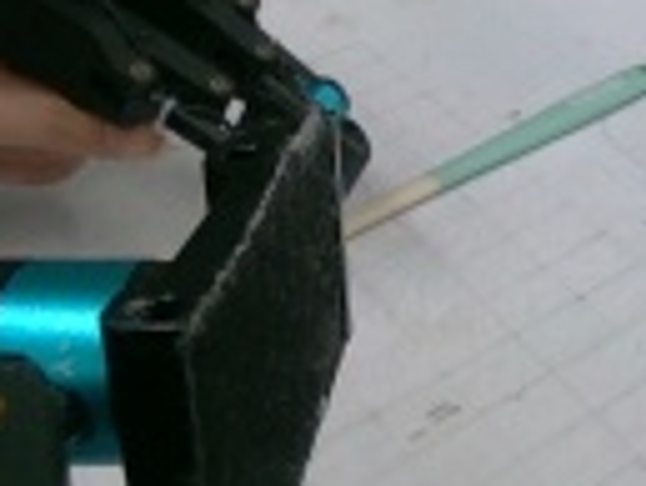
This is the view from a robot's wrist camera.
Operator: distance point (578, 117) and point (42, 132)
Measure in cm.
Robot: It's about 18.2 centimetres.
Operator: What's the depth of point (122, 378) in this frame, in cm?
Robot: I'd estimate 7.2 centimetres.
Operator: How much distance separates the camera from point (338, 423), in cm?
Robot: I'd say 31.0 centimetres.
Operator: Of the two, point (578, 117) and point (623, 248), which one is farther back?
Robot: My answer is point (578, 117).
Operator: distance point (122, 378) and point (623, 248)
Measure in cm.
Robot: roughly 28.3 centimetres
